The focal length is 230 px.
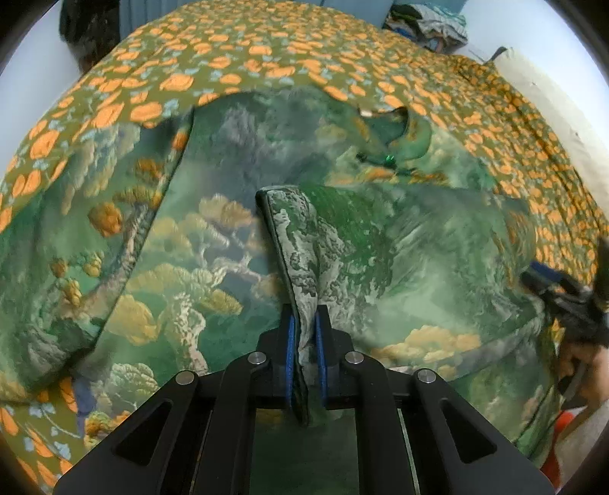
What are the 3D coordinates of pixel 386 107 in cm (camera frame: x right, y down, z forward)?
(12.4, -22.0, 28.9)

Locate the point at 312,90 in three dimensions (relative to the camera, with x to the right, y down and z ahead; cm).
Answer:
(0.9, -17.2, 20.6)

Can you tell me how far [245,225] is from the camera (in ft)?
0.443

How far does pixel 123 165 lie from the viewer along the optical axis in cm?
11.6

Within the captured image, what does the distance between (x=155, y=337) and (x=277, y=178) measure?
0.408ft

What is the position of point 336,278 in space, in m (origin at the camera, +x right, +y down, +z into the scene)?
(0.018, 0.014, 0.129)

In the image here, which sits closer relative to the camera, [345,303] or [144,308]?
[144,308]

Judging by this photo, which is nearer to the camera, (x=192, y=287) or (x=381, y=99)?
(x=192, y=287)

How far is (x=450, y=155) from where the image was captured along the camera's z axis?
0.232 meters

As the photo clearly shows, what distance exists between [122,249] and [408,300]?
0.172 meters

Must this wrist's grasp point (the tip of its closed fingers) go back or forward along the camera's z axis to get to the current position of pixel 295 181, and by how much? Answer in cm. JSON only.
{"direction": "forward", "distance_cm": 3.0}

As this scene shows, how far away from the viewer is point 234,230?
131mm

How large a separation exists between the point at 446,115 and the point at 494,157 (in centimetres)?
16.1

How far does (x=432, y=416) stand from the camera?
0.047m

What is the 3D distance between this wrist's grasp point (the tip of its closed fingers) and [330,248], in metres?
0.041

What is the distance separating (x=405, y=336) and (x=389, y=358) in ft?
0.055

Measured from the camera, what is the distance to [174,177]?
123mm

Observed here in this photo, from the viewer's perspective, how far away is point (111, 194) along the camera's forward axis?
10.9cm

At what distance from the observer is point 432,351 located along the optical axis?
0.374ft

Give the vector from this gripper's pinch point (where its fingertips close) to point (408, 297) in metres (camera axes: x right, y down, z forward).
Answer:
(0.064, -0.007, 0.003)

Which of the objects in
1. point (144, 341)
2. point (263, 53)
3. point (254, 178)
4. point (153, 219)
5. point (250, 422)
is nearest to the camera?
point (250, 422)

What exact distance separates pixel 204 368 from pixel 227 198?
97 millimetres

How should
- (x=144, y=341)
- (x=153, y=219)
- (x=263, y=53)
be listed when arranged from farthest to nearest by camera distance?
1. (x=263, y=53)
2. (x=153, y=219)
3. (x=144, y=341)

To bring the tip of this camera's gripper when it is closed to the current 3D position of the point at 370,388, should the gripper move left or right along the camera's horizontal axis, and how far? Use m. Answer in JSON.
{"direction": "right", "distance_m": 0.020}

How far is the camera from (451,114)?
0.402 m

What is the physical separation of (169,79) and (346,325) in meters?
0.343

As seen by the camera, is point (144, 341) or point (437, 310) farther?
point (437, 310)
